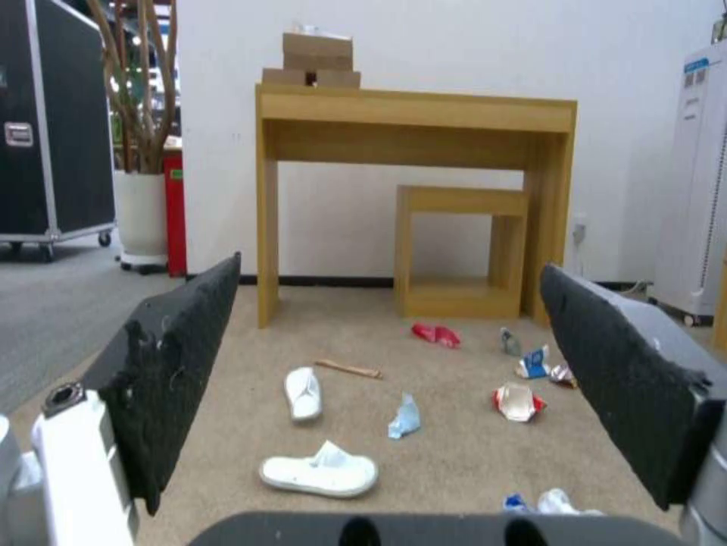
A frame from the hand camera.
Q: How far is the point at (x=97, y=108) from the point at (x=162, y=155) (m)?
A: 1.11 m
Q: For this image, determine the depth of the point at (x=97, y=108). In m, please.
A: 2.83 m
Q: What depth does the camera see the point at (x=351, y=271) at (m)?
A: 2.23 m
